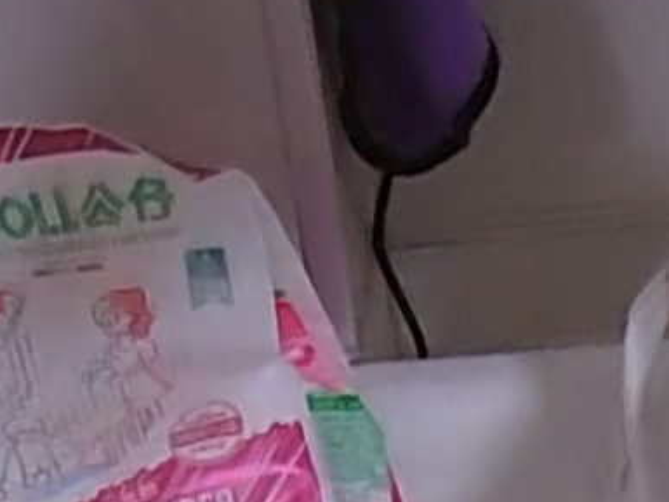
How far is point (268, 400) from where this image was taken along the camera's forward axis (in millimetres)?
502

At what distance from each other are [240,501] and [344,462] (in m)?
0.045

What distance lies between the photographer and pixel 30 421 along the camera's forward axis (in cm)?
45.2

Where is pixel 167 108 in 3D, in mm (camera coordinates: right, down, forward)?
(-79, -67, 637)

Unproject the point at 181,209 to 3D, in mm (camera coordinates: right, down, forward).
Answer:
(-49, -13, 430)

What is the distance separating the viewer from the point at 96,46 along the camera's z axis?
58.9cm

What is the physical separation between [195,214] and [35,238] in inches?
2.24

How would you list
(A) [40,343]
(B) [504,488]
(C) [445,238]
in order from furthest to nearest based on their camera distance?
1. (C) [445,238]
2. (B) [504,488]
3. (A) [40,343]

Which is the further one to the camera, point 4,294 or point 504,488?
point 504,488

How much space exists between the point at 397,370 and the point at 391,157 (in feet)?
0.431

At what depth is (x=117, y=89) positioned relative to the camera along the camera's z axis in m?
0.618

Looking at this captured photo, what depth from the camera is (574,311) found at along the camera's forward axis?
2.917ft

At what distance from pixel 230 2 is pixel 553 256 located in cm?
34.9

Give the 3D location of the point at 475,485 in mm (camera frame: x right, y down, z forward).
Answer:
(60, 100, 555)

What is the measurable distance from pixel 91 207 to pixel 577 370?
24.3cm

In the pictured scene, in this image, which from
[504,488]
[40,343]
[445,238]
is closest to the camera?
[40,343]

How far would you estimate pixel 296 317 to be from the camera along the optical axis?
0.480 m

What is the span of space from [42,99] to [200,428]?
0.192m

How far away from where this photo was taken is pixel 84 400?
451 millimetres

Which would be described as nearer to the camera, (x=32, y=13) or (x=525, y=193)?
(x=32, y=13)

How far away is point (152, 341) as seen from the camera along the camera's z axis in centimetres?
44.4

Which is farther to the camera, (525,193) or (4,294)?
(525,193)

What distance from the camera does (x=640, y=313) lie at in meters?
0.425
